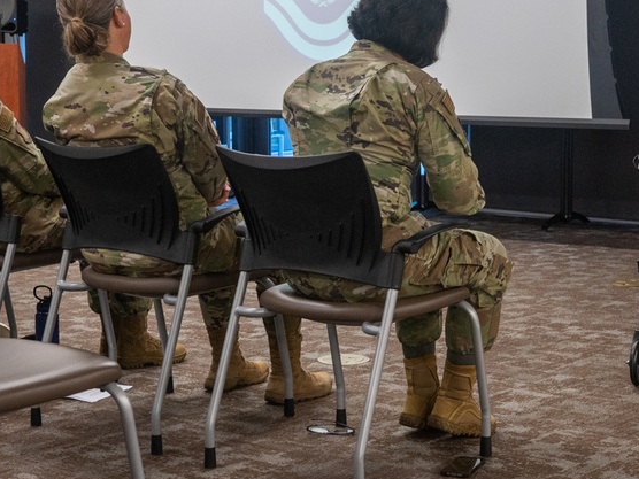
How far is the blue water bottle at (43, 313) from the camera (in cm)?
411.7
